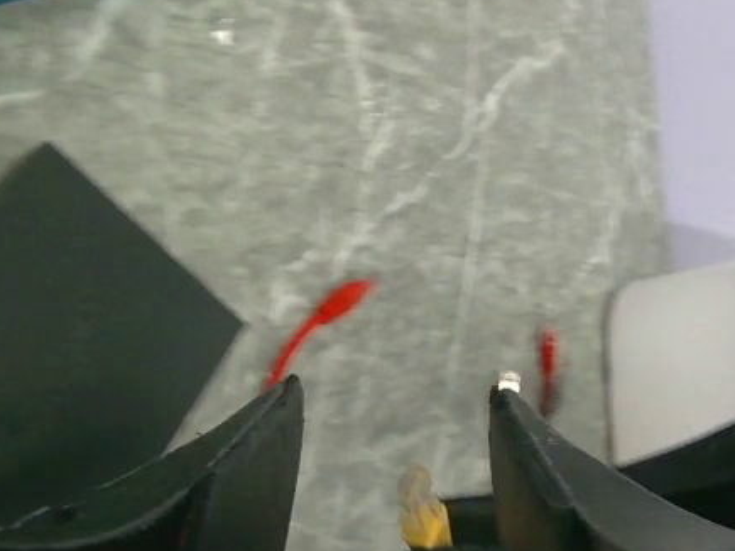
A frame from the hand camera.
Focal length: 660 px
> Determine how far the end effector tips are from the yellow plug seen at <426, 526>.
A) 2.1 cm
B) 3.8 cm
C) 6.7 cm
C)
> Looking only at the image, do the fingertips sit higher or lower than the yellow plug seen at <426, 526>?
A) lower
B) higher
B)
